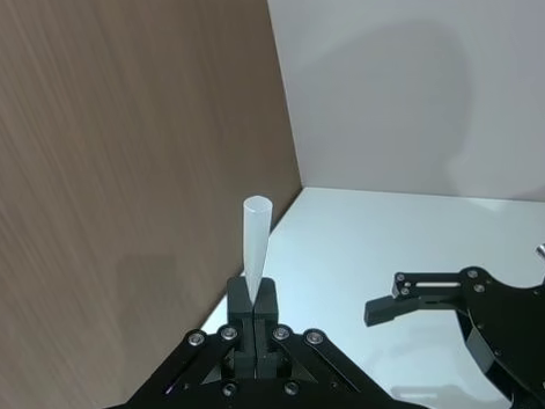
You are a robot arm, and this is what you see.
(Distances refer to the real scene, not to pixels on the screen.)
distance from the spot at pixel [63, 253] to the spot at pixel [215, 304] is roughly 268 millimetres
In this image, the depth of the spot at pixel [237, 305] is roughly 164 millimetres.
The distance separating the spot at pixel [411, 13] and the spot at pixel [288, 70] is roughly 191 millimetres.
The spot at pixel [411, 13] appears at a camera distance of 556 millimetres.
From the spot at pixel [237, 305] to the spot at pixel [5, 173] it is 256 millimetres.
